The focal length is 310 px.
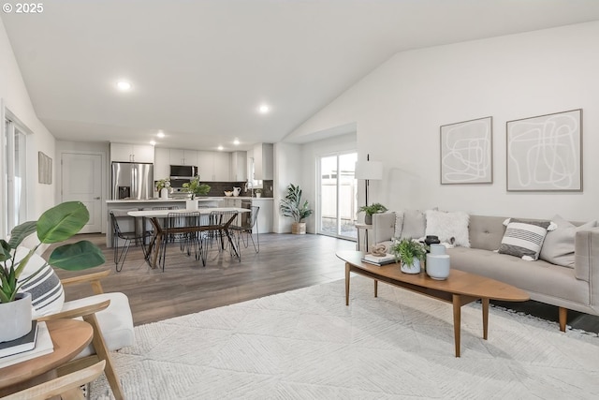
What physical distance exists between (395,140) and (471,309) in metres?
2.80

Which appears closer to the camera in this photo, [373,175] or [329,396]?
[329,396]

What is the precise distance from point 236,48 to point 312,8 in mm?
1212

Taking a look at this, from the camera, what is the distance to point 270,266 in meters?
4.48

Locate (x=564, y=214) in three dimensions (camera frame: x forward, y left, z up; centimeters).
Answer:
(322, -272, -14)

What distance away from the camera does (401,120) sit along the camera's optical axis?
15.8 ft

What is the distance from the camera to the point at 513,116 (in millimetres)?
3590

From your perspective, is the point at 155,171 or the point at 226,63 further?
the point at 155,171

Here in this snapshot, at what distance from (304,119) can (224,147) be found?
2.92 m

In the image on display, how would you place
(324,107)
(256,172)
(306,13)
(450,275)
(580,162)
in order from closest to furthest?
(450,275)
(580,162)
(306,13)
(324,107)
(256,172)

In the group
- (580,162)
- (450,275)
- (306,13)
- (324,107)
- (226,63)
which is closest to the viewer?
(450,275)

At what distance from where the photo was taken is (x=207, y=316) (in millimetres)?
2709

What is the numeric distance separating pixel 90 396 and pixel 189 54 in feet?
13.3

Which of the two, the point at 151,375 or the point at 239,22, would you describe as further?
the point at 239,22

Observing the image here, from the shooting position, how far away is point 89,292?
3.29 metres

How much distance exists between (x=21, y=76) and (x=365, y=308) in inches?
204

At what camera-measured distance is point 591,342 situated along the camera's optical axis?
227cm

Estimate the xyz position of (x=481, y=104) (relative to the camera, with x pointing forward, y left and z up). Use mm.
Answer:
(3875, -2245, 1177)

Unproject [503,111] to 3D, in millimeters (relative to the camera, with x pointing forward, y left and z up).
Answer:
(3678, -2383, 1041)

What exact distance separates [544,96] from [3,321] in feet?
15.0

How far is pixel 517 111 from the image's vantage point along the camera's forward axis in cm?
356

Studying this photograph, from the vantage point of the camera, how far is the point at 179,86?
4984mm

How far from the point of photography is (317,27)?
401 centimetres
